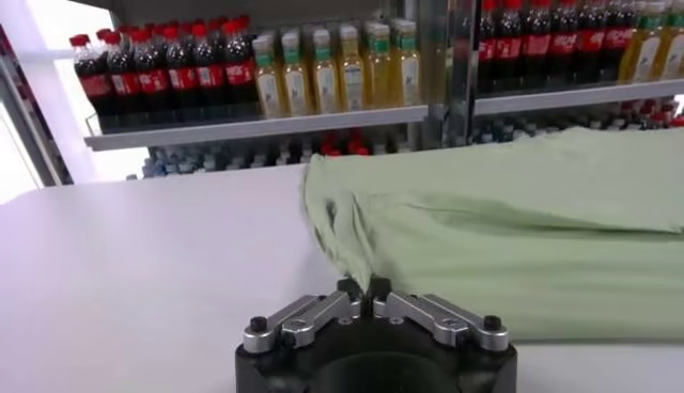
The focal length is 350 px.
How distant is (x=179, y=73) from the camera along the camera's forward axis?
0.702 metres

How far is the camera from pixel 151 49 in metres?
0.689

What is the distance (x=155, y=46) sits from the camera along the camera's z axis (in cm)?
69.7

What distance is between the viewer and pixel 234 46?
0.695 meters

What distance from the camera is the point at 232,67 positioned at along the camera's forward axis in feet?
2.328
